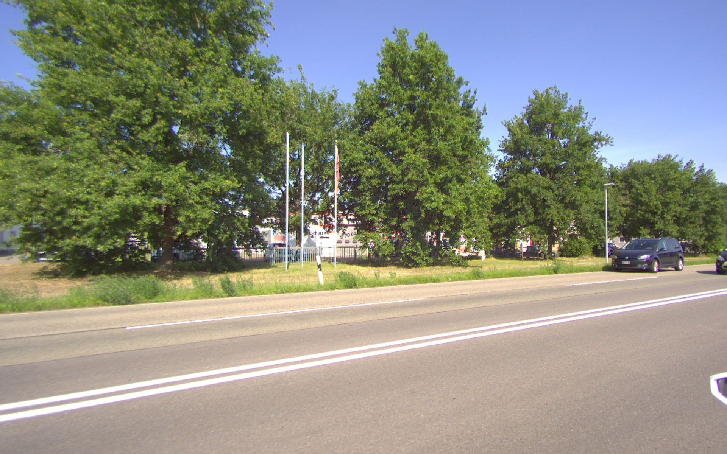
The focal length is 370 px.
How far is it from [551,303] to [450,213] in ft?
40.9

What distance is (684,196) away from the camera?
125 feet

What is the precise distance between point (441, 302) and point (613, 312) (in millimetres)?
3217

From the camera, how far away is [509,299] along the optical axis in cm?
843

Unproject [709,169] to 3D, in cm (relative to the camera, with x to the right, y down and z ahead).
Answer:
(3755, -638, 4082)

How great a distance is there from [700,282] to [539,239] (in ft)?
59.1

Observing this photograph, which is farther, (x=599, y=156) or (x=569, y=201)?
(x=599, y=156)

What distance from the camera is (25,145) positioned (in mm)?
13121

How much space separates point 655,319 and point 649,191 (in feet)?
132

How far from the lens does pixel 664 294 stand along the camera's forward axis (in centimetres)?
914

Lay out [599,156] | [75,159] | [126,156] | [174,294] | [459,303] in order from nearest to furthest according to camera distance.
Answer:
[459,303] → [174,294] → [75,159] → [126,156] → [599,156]

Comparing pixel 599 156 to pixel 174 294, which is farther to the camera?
pixel 599 156

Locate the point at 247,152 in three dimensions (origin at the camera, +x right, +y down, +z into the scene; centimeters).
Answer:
(-564, -352, 1766)

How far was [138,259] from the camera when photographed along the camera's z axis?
753 inches

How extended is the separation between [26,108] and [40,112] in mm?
578

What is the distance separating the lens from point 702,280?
12415mm

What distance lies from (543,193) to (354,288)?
22802mm

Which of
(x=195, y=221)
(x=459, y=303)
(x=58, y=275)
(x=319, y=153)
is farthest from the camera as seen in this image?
(x=319, y=153)

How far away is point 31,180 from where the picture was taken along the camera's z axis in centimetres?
1165

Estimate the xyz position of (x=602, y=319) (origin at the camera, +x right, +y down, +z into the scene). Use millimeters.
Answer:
(4007, 1460, 6314)

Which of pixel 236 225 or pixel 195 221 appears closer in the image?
pixel 195 221

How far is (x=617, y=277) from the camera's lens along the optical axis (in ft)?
45.2

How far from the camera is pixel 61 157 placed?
12437mm
